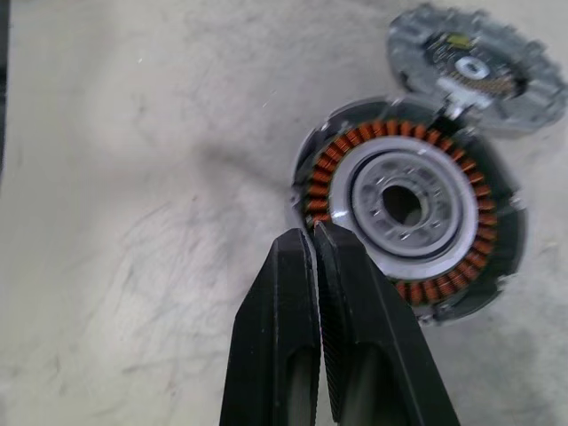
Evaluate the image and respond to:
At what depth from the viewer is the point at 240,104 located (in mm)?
172

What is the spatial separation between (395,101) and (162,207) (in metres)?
0.11

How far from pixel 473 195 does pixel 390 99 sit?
5.2 cm

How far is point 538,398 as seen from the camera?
0.13 meters

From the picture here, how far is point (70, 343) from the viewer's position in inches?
5.21

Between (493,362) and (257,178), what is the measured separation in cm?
12.1

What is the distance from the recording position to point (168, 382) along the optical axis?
0.13 meters

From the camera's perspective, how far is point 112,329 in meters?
0.14

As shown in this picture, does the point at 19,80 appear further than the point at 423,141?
Yes

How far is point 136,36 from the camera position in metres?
0.18

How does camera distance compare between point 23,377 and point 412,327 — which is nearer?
point 412,327

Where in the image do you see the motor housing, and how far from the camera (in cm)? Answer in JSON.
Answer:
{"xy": [410, 206], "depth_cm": 13.5}

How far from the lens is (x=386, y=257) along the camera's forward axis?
125 millimetres

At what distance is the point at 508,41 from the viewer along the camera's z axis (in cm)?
18.7

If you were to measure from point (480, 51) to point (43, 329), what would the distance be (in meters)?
0.24

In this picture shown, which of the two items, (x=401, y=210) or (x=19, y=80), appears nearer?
(x=401, y=210)

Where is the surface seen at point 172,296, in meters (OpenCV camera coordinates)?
(-0.043, 0.034, 0.140)

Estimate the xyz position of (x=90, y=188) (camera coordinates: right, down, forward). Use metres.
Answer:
(-0.083, -0.011, 0.154)
